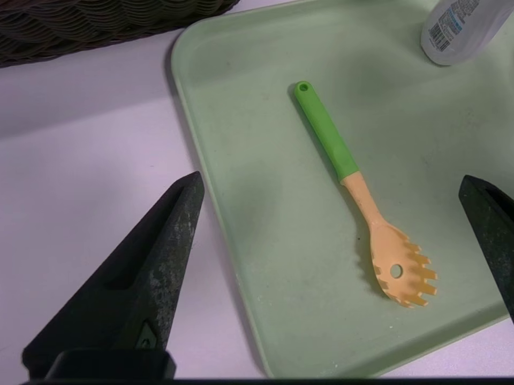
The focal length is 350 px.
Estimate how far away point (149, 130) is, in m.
0.24
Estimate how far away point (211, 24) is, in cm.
24.4
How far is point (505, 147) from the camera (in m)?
0.28
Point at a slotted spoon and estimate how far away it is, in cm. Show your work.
Pixel: (361, 192)
Endpoints: (294, 94), (424, 305)
Size in pixels = √((424 − 294)² + (305 − 94)²) = 248 px
Actual size ≈ 17.0 cm
Depth = focal length × actual size / size in pixels = 350 × 17.0 / 248 = 24.0 cm
